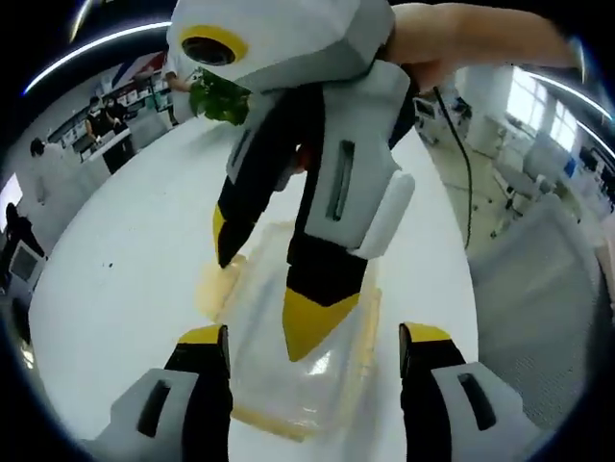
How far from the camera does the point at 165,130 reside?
173.9cm

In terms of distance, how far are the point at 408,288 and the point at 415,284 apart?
11mm

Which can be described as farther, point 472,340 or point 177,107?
point 177,107

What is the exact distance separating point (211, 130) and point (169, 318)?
727 mm

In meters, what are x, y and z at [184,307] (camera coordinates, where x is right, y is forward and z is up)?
(-0.157, 0.200, -0.093)

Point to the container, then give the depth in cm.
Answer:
(279,382), 15.2 cm

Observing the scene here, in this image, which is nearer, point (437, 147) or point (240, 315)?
point (240, 315)

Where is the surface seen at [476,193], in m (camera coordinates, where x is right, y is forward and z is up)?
(1.806, 1.707, 0.412)

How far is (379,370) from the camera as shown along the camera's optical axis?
157 mm

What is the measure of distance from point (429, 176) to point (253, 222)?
40.1 centimetres

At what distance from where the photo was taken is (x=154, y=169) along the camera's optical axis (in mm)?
478

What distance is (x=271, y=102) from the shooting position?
9.0 cm

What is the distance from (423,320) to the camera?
187 millimetres

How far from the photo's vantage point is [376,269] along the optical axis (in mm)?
238

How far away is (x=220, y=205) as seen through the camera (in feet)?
0.408

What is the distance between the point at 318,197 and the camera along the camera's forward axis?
0.067 meters

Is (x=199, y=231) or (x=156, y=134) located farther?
(x=156, y=134)

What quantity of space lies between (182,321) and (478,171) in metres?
3.221
